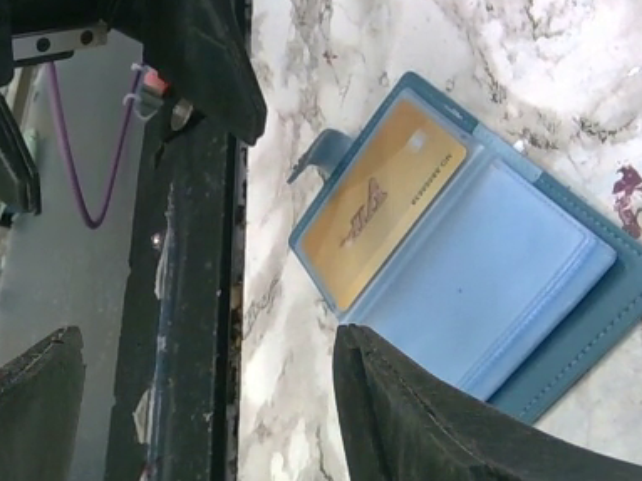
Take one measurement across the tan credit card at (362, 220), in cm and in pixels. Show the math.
Actual size ≈ 8.6 cm
Opposite edges: (320, 277), (436, 122)
Apparent size = √((436 - 320)² + (277 - 122)²) = 194 px
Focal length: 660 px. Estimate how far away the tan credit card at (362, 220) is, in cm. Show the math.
Distance = focal length · actual size / apparent size = 660 · 8.6 / 194 = 29.3 cm
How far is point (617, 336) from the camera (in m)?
0.194
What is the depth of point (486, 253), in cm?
23.0
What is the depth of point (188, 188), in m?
0.470
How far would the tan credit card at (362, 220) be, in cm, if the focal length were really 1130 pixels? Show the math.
Distance = focal length · actual size / apparent size = 1130 · 8.6 / 194 = 50.1 cm
